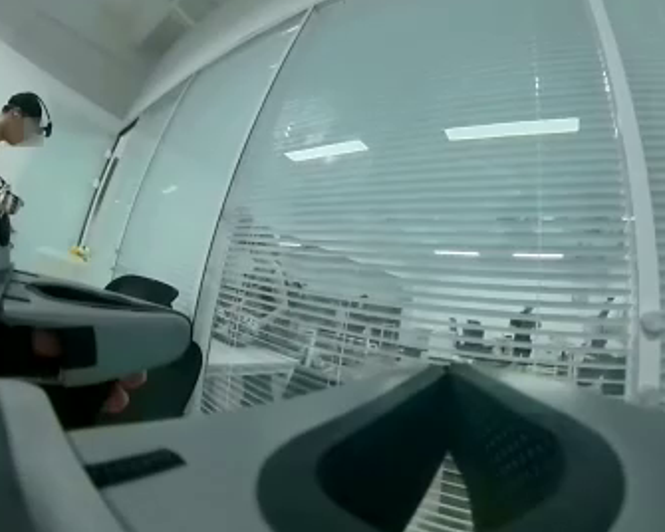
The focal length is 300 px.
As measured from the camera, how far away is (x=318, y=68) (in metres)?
0.891

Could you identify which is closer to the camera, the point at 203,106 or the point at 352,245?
the point at 352,245

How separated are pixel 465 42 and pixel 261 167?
26.58 inches

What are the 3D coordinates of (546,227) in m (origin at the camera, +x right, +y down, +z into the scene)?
(0.329, -0.054, 0.383)

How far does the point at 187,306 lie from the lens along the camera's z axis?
977 millimetres

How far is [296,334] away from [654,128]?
810mm

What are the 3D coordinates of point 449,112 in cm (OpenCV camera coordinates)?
(22.8, -32.4, 54.3)

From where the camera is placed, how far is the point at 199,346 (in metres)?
0.868

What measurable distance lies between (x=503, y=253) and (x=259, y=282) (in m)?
0.588

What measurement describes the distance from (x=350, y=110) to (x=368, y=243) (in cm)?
38.4

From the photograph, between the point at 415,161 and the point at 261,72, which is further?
the point at 261,72

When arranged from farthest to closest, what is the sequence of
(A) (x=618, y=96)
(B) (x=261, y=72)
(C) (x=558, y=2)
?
(B) (x=261, y=72) → (C) (x=558, y=2) → (A) (x=618, y=96)

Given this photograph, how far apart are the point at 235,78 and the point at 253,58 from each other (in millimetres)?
122

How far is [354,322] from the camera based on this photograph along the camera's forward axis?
592 mm

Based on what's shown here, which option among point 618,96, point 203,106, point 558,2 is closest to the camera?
point 618,96

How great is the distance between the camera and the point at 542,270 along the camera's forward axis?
37.9 cm

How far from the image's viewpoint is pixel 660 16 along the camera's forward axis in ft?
0.775

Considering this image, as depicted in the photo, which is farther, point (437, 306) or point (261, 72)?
point (261, 72)

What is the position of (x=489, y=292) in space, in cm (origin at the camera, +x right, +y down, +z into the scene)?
(24.2, 4.9, 43.2)

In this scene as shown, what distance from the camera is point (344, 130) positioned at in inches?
28.69

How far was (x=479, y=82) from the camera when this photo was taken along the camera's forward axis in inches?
20.05

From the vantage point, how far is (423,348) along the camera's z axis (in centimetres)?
48.9

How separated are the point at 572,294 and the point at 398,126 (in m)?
0.507
